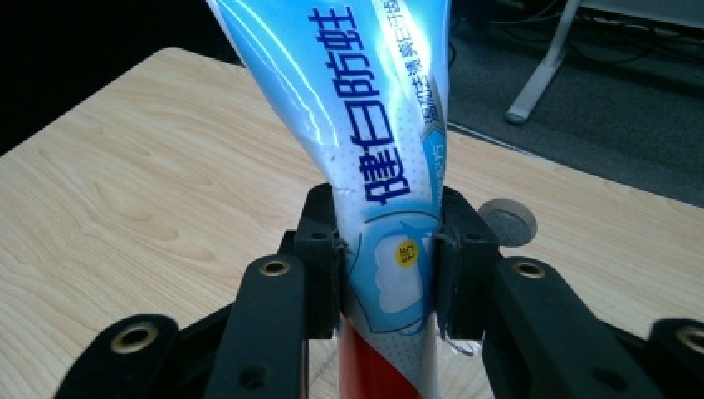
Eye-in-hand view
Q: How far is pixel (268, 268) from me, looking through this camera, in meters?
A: Around 0.076 meters.
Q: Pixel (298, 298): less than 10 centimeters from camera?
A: Yes.
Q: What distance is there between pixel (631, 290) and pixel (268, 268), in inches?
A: Around 11.7 inches.
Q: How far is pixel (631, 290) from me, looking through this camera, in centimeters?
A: Around 26.4 centimeters.
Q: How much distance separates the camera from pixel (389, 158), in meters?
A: Around 0.087 meters.
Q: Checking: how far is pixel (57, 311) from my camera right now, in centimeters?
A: Around 30.1 centimeters.
